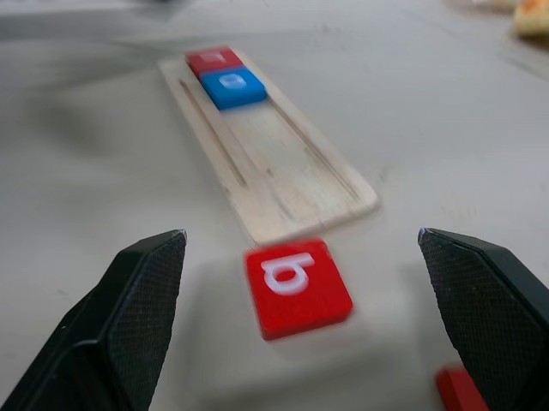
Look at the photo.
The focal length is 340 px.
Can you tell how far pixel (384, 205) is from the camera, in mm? 142 mm.
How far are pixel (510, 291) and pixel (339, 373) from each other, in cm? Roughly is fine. Roughly 5 cm in a straight line.
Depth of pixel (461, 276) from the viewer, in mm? Looks like 80 mm.
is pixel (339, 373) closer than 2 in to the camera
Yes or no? no
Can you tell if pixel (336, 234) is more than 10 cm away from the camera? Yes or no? yes
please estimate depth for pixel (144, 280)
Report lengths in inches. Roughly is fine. Pixel (144, 280) sits about 3 in away.
